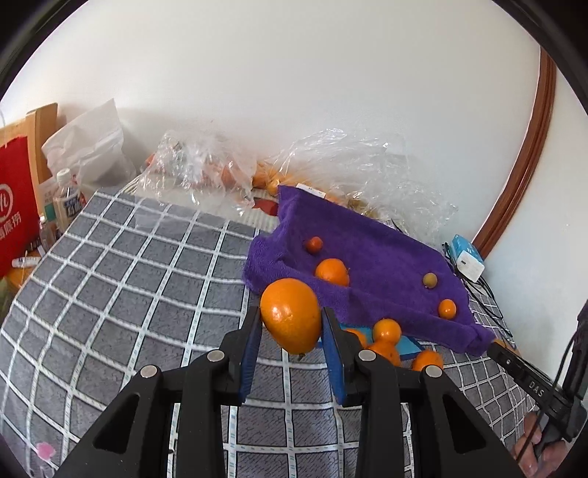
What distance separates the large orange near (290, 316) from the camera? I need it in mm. 102 millimetres
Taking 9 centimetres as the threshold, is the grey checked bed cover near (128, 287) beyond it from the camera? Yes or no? yes
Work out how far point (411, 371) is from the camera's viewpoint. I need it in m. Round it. 0.07 metres
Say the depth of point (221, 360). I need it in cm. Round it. 7 centimetres
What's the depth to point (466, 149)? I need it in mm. 429 millimetres
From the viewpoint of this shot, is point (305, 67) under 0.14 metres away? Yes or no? no
